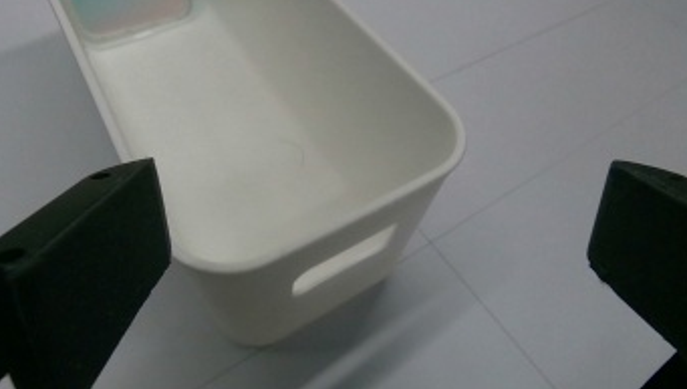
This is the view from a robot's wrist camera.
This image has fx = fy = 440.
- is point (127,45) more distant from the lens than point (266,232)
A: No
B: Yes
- B
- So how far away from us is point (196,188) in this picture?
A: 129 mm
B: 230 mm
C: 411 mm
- B
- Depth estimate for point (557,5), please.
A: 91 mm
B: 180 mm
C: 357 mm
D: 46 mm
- C
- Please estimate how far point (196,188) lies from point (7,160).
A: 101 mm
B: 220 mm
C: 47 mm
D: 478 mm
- A
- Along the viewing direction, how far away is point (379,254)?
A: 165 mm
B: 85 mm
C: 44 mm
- A
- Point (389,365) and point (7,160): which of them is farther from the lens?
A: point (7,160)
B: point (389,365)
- A
